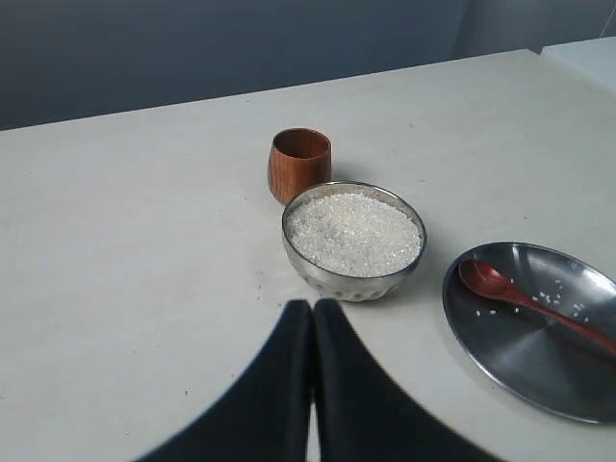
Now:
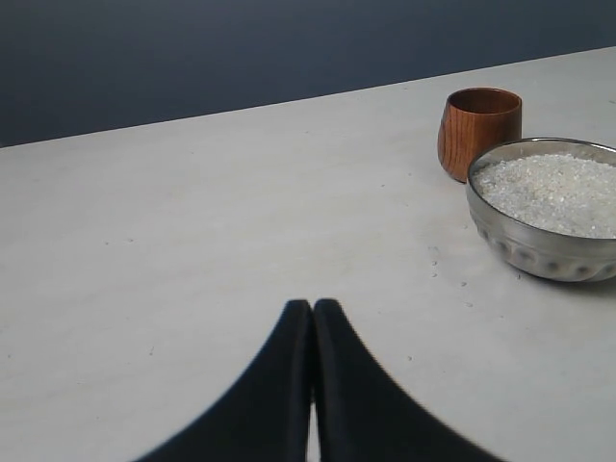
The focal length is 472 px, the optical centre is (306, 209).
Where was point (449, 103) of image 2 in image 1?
[274, 145]
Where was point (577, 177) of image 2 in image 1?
[364, 215]
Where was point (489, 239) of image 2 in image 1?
[297, 270]
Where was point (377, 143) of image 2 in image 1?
[219, 164]
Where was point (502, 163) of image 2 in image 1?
[313, 201]
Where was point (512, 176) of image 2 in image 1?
[319, 213]
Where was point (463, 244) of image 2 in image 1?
[282, 268]
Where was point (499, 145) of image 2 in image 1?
[310, 188]
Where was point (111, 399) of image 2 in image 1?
out of view
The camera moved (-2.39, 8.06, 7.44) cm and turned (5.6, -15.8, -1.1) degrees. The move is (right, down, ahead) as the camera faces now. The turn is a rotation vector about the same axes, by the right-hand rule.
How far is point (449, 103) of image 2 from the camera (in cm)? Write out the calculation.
Match in image 1: (274, 145)
Lens distortion: small
Corrected for the turn = (274, 145) rotated by (-5.6, 15.8, 1.1) degrees = (406, 192)
Shift in y = 192 - 103 = 89 px
Pixels from centre = 192 - 209 = -17 px
Depth = (focal length * move down - pixels from centre * move ahead) / shift = (472 * 8.06 - (-17) * 7.44) / 89 = (3804.32 - (-126.48)) / 89 = 3930.8 / 89 = 44.2 cm
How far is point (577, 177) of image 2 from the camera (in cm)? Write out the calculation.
Match in image 1: (364, 215)
Lens distortion: small
Corrected for the turn = (364, 215) rotated by (-5.6, 15.8, 1.1) degrees = (505, 266)
Shift in y = 266 - 177 = 89 px
Pixels from centre = 266 - 209 = 57 px
Depth = (focal length * move down - pixels from centre * move ahead) / shift = (472 * 8.06 - 57 * 7.44) / 89 = (3804.32 - 424.08) / 89 = 3380.24 / 89 = 38.0 cm
